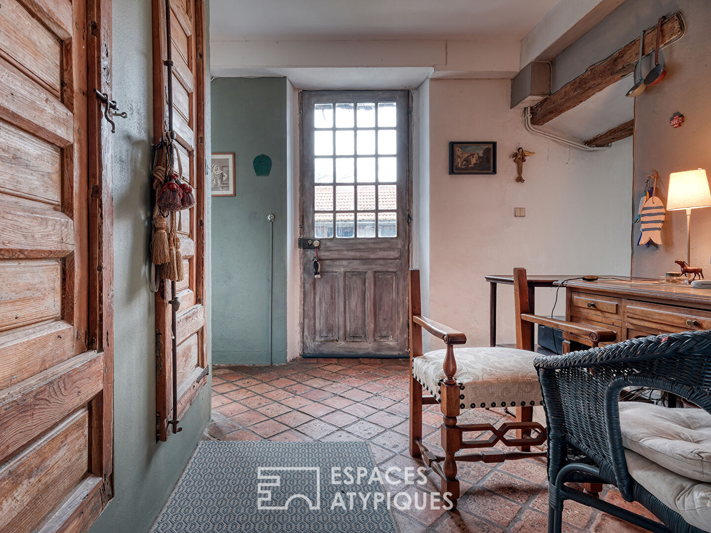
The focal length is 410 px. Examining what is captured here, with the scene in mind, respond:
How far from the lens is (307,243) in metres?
4.05

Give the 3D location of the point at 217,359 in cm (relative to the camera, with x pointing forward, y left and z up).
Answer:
(378, 129, -87)

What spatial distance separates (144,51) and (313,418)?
206 cm

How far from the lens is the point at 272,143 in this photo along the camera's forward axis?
375cm

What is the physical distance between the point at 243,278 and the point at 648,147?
323cm

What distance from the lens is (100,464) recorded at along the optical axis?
1085 millimetres

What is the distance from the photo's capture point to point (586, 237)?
3.85 metres

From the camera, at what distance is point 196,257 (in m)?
2.06

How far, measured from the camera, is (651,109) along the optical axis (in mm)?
2432

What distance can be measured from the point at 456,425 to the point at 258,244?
2665mm

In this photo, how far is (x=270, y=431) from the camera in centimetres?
230

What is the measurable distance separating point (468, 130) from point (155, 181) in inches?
120

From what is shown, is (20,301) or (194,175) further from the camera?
(194,175)

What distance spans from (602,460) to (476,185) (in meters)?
3.09

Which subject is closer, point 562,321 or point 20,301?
point 20,301

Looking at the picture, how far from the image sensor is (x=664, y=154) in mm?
2352

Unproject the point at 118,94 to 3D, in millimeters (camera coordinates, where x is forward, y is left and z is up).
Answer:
(1247, 728, 531)

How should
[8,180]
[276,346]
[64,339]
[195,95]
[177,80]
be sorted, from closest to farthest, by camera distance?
[8,180] → [64,339] → [177,80] → [195,95] → [276,346]

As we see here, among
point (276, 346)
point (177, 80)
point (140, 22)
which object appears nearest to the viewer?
point (140, 22)

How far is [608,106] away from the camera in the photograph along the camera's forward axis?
3287 mm

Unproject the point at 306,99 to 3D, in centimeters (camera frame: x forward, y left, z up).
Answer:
(408, 49, 168)

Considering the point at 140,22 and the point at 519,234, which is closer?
the point at 140,22

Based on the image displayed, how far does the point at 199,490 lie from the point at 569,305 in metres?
2.02
